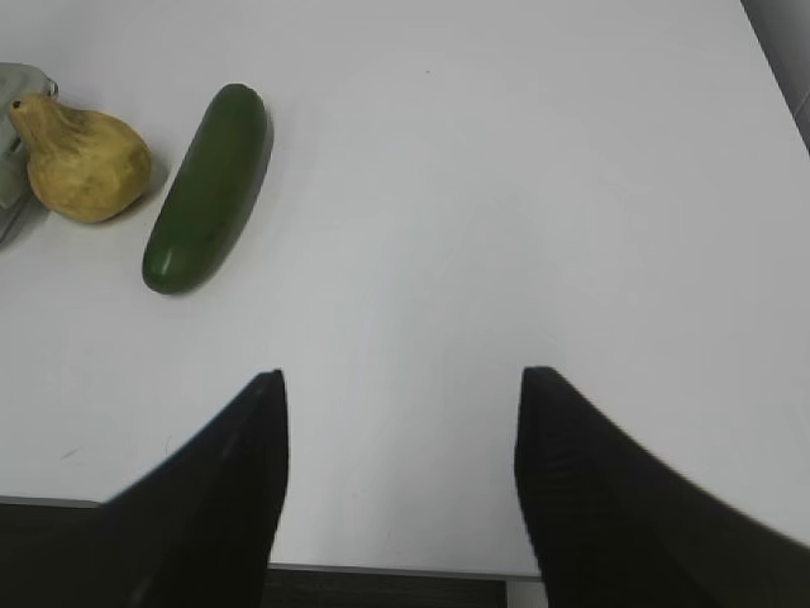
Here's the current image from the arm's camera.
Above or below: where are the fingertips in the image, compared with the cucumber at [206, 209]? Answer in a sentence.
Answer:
In the image, the fingertips are below the cucumber at [206, 209].
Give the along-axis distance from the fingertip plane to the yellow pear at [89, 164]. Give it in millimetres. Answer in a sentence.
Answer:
The fingertips would come level with the yellow pear at [89, 164] after a forward move of 297 millimetres.
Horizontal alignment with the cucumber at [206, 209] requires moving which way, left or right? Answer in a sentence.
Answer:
To line up with the cucumber at [206, 209], the gripper must shift left.
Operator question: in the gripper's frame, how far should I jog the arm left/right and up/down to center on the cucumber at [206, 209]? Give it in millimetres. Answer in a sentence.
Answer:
In gripper coordinates, pointing the fingers straight at the cucumber at [206, 209] calls for a shift of 119 millimetres to the left and 50 millimetres down.
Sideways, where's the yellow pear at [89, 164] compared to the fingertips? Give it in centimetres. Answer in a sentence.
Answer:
Relative to the jaws, the side-to-side position of the yellow pear at [89, 164] is 19.2 centimetres to the left.
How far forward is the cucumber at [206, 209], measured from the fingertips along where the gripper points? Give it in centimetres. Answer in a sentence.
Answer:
The forward distance from the fingertips along the tool axis to the cucumber at [206, 209] is 28.4 centimetres.
